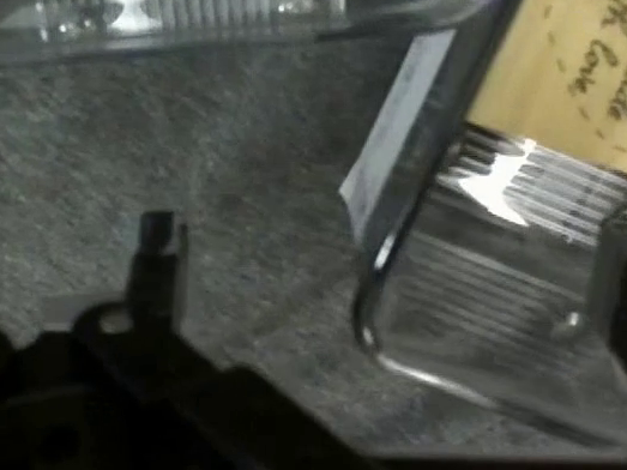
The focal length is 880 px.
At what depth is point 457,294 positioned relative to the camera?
0.769ft

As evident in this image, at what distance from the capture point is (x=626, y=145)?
0.627 feet

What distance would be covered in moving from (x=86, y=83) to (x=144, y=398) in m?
0.125

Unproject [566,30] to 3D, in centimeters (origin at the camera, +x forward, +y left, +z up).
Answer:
(18.0, -5.1, 4.2)

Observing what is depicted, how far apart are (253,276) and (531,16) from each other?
95 mm

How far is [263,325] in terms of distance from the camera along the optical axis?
0.767 feet

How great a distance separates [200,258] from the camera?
225 mm

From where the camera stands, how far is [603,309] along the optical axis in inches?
6.68

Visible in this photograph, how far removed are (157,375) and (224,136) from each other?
115mm

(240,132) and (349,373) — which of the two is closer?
(240,132)

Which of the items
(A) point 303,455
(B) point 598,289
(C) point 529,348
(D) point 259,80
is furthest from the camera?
(C) point 529,348

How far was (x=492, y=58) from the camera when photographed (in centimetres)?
18.1

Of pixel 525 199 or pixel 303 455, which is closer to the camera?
pixel 303 455

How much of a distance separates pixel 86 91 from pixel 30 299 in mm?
58

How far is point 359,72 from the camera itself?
8.31 inches

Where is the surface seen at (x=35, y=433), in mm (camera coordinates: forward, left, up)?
(111, 35, -25)

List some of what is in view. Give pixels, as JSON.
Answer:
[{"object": "clear container", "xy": [490, 290]}]

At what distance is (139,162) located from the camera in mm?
215
